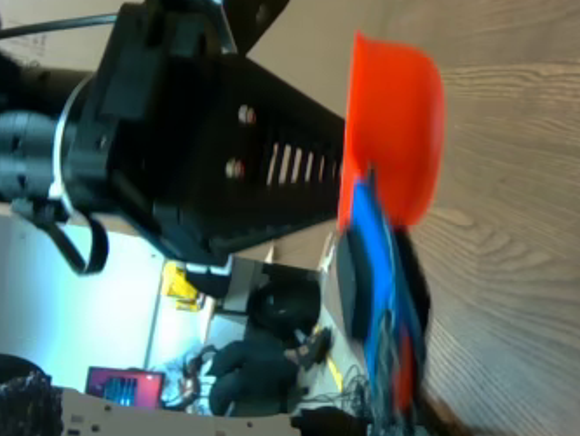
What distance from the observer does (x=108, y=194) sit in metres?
0.183

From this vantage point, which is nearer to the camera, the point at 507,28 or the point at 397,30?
the point at 507,28

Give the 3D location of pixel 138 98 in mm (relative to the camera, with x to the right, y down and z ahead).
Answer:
(-46, -37, 177)

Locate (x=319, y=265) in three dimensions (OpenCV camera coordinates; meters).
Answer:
(0.056, 0.086, 1.033)

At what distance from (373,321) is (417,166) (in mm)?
49

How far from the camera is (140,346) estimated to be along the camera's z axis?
3.135m

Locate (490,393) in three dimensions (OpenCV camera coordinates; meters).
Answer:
(0.177, 0.154, 0.489)

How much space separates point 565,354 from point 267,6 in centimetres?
33.3

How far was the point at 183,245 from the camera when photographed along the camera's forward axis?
0.694 feet

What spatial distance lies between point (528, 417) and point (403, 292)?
0.366m

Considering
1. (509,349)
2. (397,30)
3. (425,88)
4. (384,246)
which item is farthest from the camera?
(397,30)

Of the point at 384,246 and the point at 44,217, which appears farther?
the point at 44,217

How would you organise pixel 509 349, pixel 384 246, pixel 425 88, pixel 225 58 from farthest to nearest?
pixel 509 349
pixel 225 58
pixel 425 88
pixel 384 246

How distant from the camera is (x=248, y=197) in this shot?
0.658 feet

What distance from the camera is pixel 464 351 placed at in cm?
54.1

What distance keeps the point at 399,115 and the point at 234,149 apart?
0.216 ft

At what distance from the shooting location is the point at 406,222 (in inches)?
6.63

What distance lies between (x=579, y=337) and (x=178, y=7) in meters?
0.351

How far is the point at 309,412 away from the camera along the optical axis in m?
0.489

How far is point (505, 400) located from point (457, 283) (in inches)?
5.48

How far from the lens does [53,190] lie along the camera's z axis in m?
0.203

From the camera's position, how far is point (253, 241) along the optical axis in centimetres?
20.9

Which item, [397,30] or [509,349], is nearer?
[509,349]
